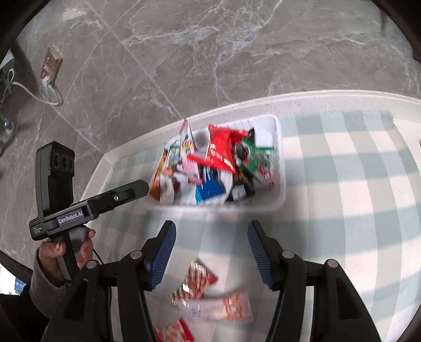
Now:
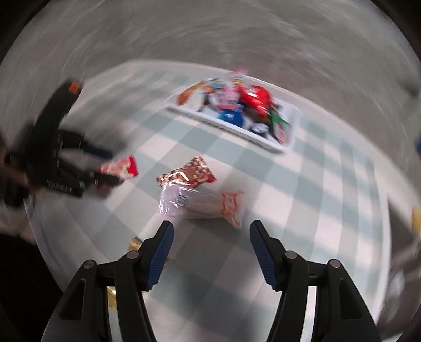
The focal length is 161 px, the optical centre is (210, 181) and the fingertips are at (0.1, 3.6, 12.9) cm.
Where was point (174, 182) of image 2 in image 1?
[183, 299]
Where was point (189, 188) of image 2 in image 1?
[197, 301]
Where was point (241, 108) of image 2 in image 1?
[211, 173]
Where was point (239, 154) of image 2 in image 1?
[232, 233]
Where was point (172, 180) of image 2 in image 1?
[181, 298]
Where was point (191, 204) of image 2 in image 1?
[203, 314]
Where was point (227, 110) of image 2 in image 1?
[198, 185]
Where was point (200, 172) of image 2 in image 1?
[201, 278]
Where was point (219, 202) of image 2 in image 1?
[223, 309]
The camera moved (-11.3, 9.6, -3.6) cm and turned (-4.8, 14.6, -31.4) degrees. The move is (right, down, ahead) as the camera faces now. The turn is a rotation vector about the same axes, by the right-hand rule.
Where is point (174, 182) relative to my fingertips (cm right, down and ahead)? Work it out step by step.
Same point in image 1: (183, 299)
Lens distortion: too large to triangulate
Estimated depth ≈ 20.0 cm
Right of the camera = (x - centre x) * depth / focal length = (174 - 210) * 20.0 / 161 = -4.5 cm
Down from the camera = (y - centre y) * depth / focal length = (182 - 181) * 20.0 / 161 = 0.1 cm
From the fingertips = (right, down, depth) - fingertips = (-4.5, 0.1, 20.0) - (0.1, 3.6, 12.9) = (-4.6, -3.5, 7.1) cm
Is that point where the fingertips would close? no
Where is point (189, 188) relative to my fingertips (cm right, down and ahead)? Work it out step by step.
Same point in image 1: (197, 301)
Lens distortion: too large to triangulate
Estimated depth ≈ 20.1 cm
Right of the camera = (x - centre x) * depth / focal length = (189 - 210) * 20.1 / 161 = -2.6 cm
Down from the camera = (y - centre y) * depth / focal length = (188 - 181) * 20.1 / 161 = 0.9 cm
From the fingertips = (right, down, depth) - fingertips = (-2.6, 0.9, 20.1) - (0.1, 3.6, 12.9) = (-2.7, -2.7, 7.2) cm
Is that point where the fingertips would close? no
